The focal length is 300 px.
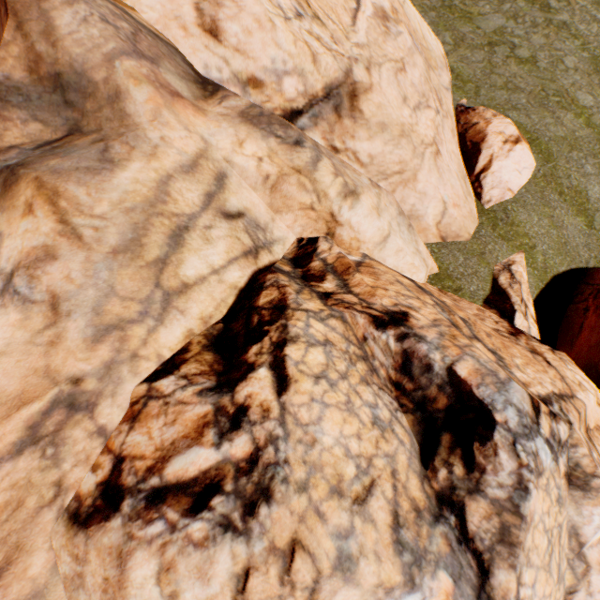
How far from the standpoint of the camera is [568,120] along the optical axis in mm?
10711

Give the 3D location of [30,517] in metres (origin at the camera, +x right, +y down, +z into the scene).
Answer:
(-2.35, 1.90, 2.62)

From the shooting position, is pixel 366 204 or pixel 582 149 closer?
pixel 366 204

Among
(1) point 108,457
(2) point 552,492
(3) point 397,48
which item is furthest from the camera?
(3) point 397,48

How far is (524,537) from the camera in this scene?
2.92 m

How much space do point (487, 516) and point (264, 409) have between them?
249 cm

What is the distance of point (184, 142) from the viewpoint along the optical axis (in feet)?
16.1

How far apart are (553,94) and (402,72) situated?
7.30 meters

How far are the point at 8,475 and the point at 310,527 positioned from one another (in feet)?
9.01

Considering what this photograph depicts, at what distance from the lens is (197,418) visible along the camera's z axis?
2967mm

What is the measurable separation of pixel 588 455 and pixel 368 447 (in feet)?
10.4

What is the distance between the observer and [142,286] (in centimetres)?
375

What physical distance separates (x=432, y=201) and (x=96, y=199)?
24.8 ft

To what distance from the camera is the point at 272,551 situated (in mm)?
2289

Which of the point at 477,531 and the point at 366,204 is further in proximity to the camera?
the point at 366,204

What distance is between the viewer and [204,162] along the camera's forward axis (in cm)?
510

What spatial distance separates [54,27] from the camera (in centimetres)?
432

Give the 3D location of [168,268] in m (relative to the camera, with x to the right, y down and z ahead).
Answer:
(-1.78, -0.42, 4.06)

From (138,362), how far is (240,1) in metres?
7.48

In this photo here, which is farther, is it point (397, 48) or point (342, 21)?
point (397, 48)

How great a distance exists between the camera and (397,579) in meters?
2.36

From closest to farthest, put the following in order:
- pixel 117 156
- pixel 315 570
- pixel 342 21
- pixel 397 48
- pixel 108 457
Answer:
pixel 315 570, pixel 108 457, pixel 117 156, pixel 342 21, pixel 397 48

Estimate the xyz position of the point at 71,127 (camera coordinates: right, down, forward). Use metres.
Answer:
(-3.40, -2.56, 4.46)
